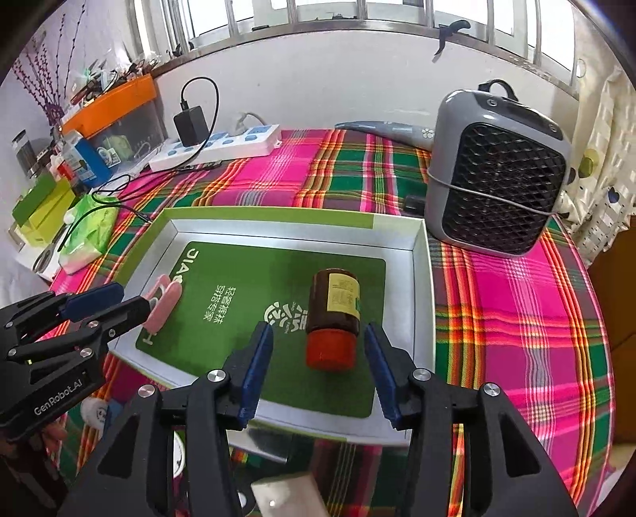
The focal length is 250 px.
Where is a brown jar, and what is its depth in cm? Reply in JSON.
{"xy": [332, 327], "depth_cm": 12.4}
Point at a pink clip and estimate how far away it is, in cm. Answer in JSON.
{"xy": [162, 306], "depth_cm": 16.3}
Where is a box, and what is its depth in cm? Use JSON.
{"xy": [343, 236], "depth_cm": 19.1}
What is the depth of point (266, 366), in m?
0.098
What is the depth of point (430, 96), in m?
0.377
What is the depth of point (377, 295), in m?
0.167
